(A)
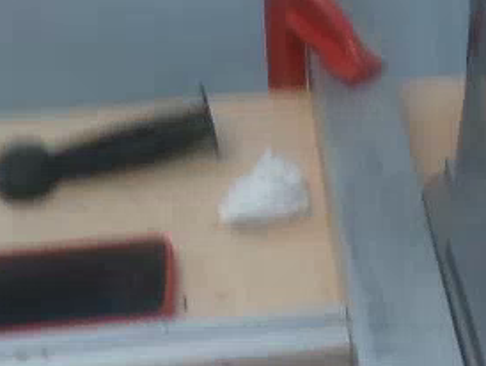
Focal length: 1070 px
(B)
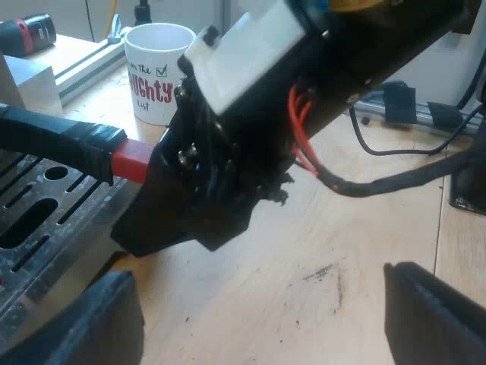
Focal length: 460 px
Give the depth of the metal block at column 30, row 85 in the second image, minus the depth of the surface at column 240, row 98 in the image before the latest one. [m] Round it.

-0.32 metres

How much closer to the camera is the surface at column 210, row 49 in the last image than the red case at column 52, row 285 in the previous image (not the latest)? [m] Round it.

0.43 metres

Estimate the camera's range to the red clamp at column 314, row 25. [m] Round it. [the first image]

0.72 metres

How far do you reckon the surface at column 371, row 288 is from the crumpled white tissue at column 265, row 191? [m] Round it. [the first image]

0.13 metres

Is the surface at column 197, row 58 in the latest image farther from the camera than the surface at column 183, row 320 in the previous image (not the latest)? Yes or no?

no

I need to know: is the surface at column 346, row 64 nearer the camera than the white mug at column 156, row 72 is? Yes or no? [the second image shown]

yes

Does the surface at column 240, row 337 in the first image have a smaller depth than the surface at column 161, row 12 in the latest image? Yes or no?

yes

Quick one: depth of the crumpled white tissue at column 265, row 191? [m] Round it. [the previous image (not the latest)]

0.67 metres

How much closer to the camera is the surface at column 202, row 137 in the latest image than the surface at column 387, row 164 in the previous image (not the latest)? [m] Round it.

0.42 metres

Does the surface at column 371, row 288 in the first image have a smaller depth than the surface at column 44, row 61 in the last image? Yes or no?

yes

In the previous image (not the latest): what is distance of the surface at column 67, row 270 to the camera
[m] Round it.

0.64 metres

